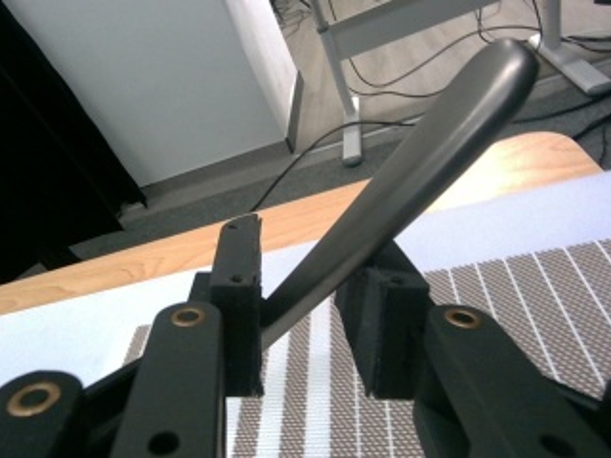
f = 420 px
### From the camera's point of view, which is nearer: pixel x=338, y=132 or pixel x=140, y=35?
pixel x=140, y=35

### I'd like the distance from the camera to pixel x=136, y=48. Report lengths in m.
1.52

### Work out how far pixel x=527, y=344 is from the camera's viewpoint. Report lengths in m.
0.18

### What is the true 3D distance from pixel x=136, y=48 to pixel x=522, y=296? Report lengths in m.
1.67

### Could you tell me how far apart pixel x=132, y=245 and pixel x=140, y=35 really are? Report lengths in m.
0.83

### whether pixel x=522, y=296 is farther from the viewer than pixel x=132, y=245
no

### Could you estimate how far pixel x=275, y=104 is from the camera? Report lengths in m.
1.72

